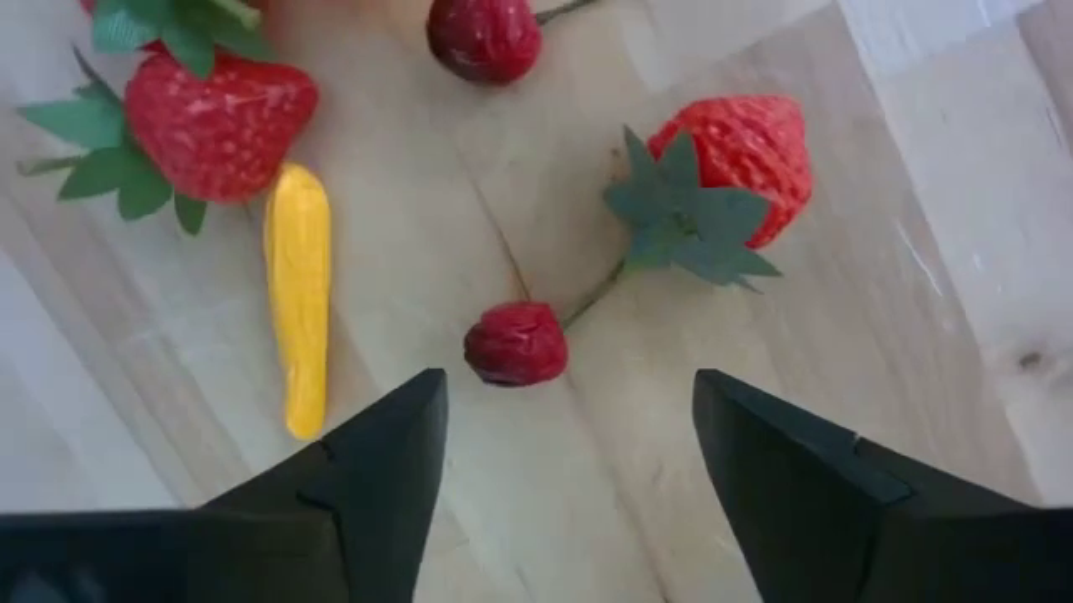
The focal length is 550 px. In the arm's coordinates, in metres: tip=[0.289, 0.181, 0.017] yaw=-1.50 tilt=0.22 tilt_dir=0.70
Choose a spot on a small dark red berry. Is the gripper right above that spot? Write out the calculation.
Small dark red berry: pixel (515, 342)
Where the gripper would land: (591, 357)
Error right in the picture ~ -0.015 m
Error up in the picture ~ 0.008 m
Picture right, in the arm's axes = (cos(yaw), sin(yaw)) = (cos(-1.50), sin(-1.50)) = (0.071, -0.997)
Picture up, in the arm's axes = (-sin(yaw), cos(yaw)) = (0.997, 0.071)
Move = error right * picture right + error up * picture up = -0.015 * (0.071, -0.997) + 0.008 * (0.997, 0.071) = (0.007, 0.016) m
New position = tip + move = (0.289, 0.181) + (0.007, 0.016) = (0.296, 0.197) m
Distance to move = sqrt(0.007**2 + 0.016**2) = 0.017 m
Lined up (within 0.02 m)? 0.017 < 0.02, so yes
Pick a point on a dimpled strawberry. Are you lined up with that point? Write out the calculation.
Dimpled strawberry: pixel (723, 159)
Where the gripper would land: (591, 357)
Error right in the picture ~ 0.022 m
Error up in the picture ~ 0.046 m
Picture right, in the arm's axes = (cos(yaw), sin(yaw)) = (cos(-1.50), sin(-1.50)) = (0.071, -0.997)
Picture up, in the arm's axes = (-sin(yaw), cos(yaw)) = (0.997, 0.071)
Move = error right * picture right + error up * picture up = 0.022 * (0.071, -0.997) + 0.046 * (0.997, 0.071) = (0.047, -0.019) m
New position = tip + move = (0.289, 0.181) + (0.047, -0.019) = (0.336, 0.162) m
Distance to move = sqrt(0.047**2 + (-0.019)**2) = 0.051 m
Lined up (within 0.02 m)? 0.051 >= 0.02, so no
